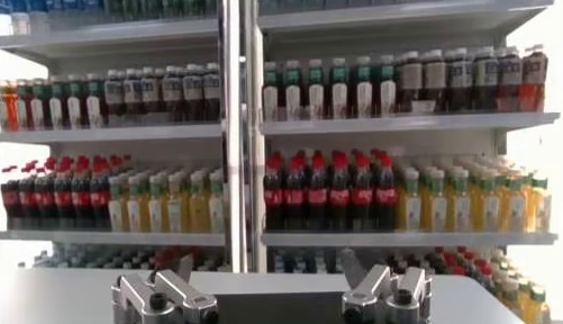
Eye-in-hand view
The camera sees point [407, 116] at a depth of 116 centimetres.
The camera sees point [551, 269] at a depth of 134 centimetres.
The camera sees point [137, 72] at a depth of 127 centimetres.
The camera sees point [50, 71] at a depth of 162 centimetres.
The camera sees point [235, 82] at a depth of 107 centimetres.
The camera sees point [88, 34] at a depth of 125 centimetres.
